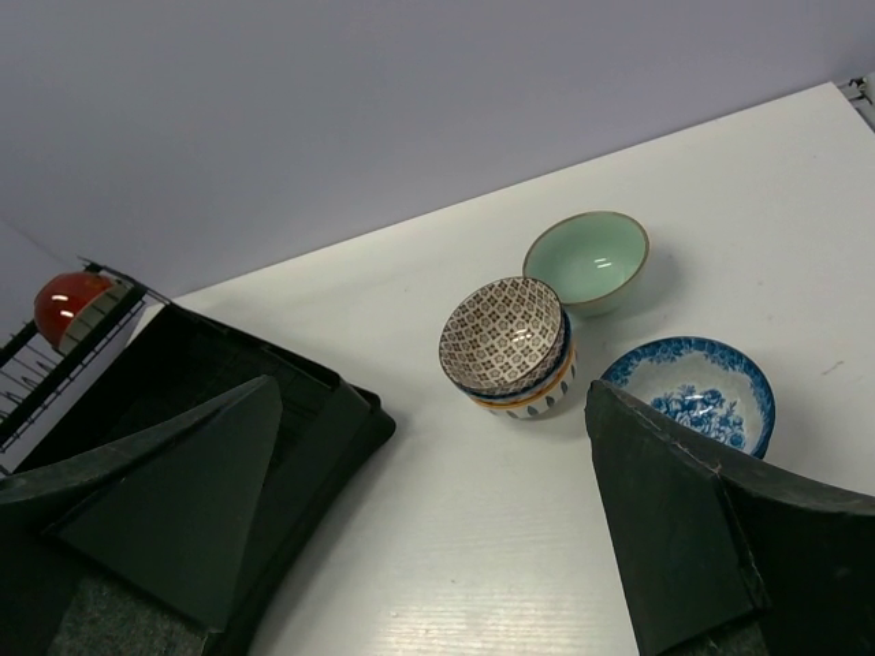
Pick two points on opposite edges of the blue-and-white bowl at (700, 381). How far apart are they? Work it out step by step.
True size ≈ 10.5 cm
Edge pixels: (635, 350), (774, 419)
Size in pixels = √((774 - 635)² + (419 - 350)²) = 155 px
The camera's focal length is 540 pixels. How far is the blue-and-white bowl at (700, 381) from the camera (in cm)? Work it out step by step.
Depth = focal length × true size / size in pixels = 540 × 10.5 / 155 = 36.6 cm
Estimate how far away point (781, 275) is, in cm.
47.7
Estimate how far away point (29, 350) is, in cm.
83.8
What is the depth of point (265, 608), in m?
0.487
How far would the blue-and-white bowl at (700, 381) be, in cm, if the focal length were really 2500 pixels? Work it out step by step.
Depth = focal length × true size / size in pixels = 2500 × 10.5 / 155 = 169.4 cm
